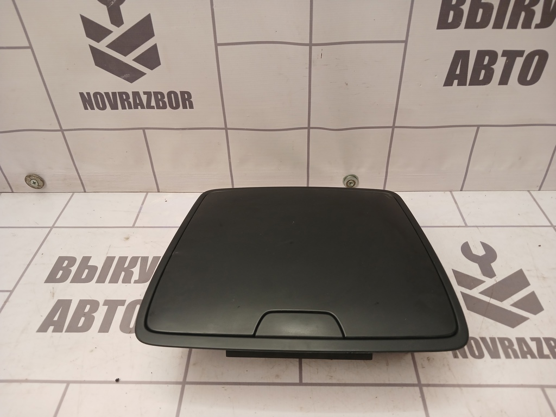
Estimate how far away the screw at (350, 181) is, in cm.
57.0
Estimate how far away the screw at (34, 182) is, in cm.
58.3
